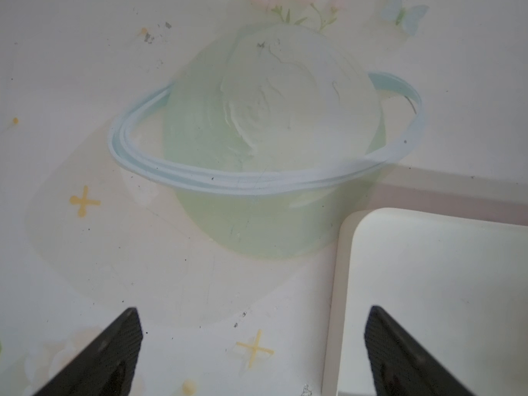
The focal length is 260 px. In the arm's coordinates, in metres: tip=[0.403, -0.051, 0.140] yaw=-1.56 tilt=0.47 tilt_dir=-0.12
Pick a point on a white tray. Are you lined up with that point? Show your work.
White tray: at (484, 287)
Where the gripper would land: (247, 239)
Gap right in the image ≈ 0.218 m
Gap up in the image ≈ -0.046 m
Image right, in the arm's axes = (cos(yaw), sin(yaw)) = (cos(-1.56), sin(-1.56)) = (0.011, -1.000)
Image up, in the arm's axes = (-sin(yaw), cos(yaw)) = (1.000, 0.011)
Move = gap right * image right + gap up * image up = 0.218 * (0.011, -1.000) + (-0.046) * (1.000, 0.011) = (-0.044, -0.219) m
New position = tip + move = (0.403, -0.051) + (-0.044, -0.219) = (0.359, -0.270) m
Distance to move = sqrt((-0.044)^2 + (-0.219)^2) = 0.223 m
Lined up (within 0.02 m)? 0.223 >= 0.02, so no
